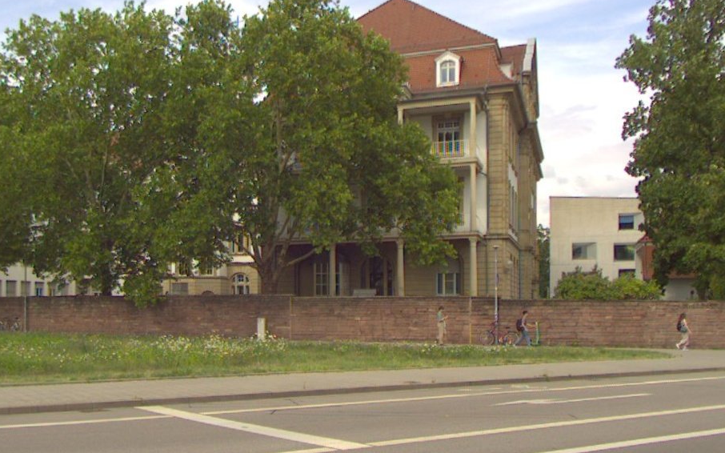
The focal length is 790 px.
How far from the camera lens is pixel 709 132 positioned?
49427mm

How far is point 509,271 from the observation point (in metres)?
59.2

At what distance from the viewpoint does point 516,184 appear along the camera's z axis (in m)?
63.8

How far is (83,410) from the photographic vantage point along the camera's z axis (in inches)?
488

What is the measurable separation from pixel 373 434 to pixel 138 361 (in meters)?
10.8

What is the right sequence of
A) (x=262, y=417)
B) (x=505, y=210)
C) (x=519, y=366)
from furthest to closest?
(x=505, y=210) → (x=519, y=366) → (x=262, y=417)

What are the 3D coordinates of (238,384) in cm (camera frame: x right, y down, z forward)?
(-261, 318, 1621)

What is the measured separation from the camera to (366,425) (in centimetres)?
1100

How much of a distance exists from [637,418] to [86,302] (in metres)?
39.8

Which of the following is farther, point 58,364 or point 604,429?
point 58,364

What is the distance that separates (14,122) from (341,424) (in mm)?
35890

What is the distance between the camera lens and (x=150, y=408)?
12584 millimetres

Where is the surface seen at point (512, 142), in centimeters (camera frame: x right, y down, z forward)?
(1107, -600, 6337)

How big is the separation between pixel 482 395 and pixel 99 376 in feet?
26.5

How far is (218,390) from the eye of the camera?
50.7 feet

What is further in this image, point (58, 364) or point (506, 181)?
point (506, 181)

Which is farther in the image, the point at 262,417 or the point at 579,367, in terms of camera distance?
the point at 579,367

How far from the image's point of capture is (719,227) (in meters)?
48.6

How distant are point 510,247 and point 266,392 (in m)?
44.5

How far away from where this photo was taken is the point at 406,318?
40.4m

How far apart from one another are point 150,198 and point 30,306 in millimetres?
15392

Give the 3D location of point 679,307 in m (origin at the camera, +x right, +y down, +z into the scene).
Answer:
(15.08, 3.88, 40.97)

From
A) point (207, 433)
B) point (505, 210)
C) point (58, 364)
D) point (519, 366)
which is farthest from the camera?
point (505, 210)
